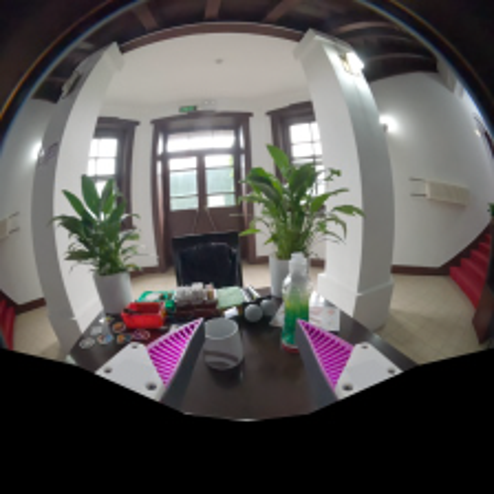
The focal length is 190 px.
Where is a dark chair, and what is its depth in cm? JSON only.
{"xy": [208, 263], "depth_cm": 106.2}
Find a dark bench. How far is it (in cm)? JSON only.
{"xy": [265, 393], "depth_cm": 27.8}
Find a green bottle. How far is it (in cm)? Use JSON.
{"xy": [290, 323], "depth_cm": 39.8}
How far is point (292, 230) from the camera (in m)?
0.66
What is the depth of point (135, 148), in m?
2.82
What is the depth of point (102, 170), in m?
2.50
